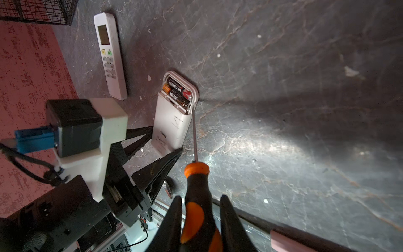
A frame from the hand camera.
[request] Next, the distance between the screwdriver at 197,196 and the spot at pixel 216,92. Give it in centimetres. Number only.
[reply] 9.9
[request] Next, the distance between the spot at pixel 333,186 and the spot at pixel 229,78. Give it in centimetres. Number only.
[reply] 11.6
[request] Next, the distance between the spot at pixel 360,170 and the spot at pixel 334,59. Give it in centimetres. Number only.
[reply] 7.2
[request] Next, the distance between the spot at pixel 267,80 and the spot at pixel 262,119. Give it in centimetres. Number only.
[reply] 3.2
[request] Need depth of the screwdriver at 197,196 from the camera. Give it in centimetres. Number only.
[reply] 8.1
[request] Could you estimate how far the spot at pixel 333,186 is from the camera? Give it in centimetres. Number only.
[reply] 10.8
